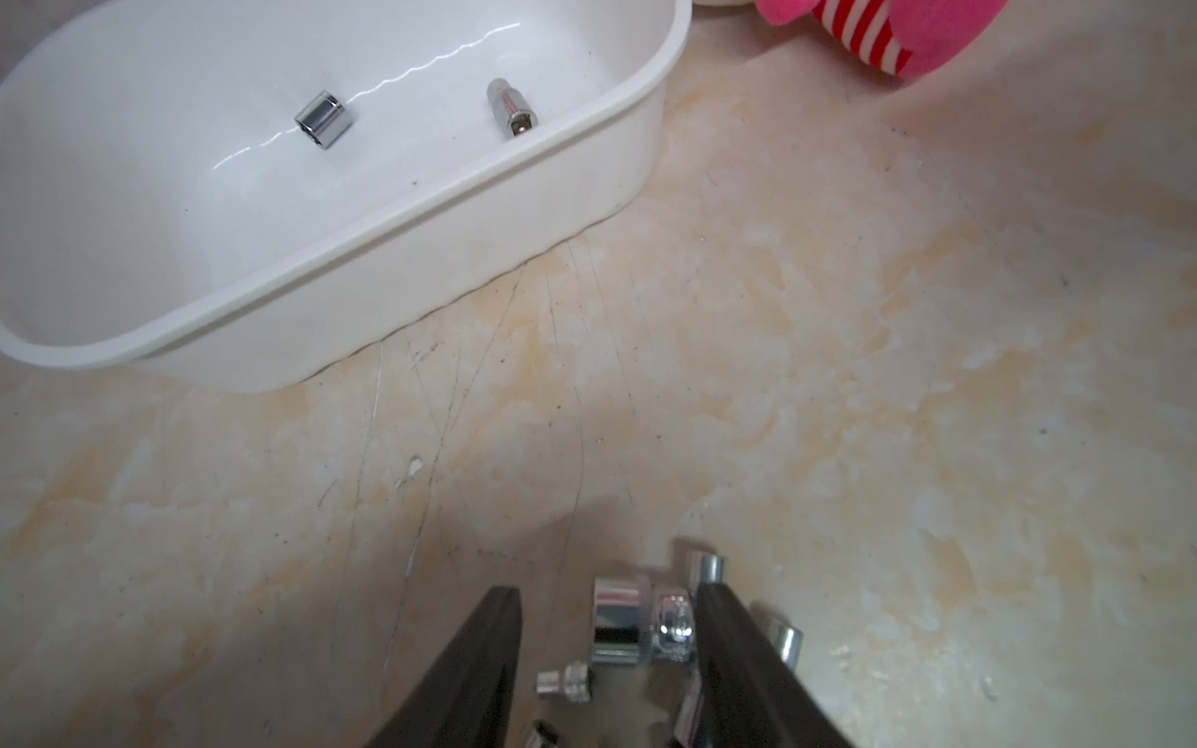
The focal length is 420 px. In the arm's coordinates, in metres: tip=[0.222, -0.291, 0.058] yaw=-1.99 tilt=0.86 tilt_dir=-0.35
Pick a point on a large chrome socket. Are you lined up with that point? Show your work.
Large chrome socket: at (621, 622)
Going straight down, the gripper lands at: (612, 594)
Error right in the picture ≈ 0.002 m
Error up in the picture ≈ -0.007 m
Picture right, in the arm's axes = (cos(yaw), sin(yaw)) = (cos(-1.99), sin(-1.99)) = (-0.407, -0.913)
Picture up, in the arm's axes = (-sin(yaw), cos(yaw)) = (0.913, -0.407)
Move = error right × picture right + error up × picture up = 0.002 × (-0.407, -0.913) + (-0.007) × (0.913, -0.407) = (-0.007, 0.001) m
New position = tip + move = (0.222, -0.291) + (-0.007, 0.001) = (0.215, -0.290) m
Length of the move = √((-0.007)² + 0.001²) = 0.007 m
Lined up (within 0.02 m)? 0.007 < 0.02, so yes
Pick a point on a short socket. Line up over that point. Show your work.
Short socket: at (325, 120)
Going straight down, the gripper lands at: (612, 594)
Error right in the picture ≈ -0.145 m
Error up in the picture ≈ 0.201 m
Picture right, in the arm's axes = (cos(yaw), sin(yaw)) = (cos(-1.99), sin(-1.99)) = (-0.407, -0.913)
Picture up, in the arm's axes = (-sin(yaw), cos(yaw)) = (0.913, -0.407)
Move = error right × picture right + error up × picture up = -0.145 × (-0.407, -0.913) + 0.201 × (0.913, -0.407) = (0.243, 0.051) m
New position = tip + move = (0.222, -0.291) + (0.243, 0.051) = (0.465, -0.240) m
Length of the move = √(0.243² + 0.051²) = 0.248 m
Already lined up (within 0.02 m)? 0.248 ≥ 0.02, so no
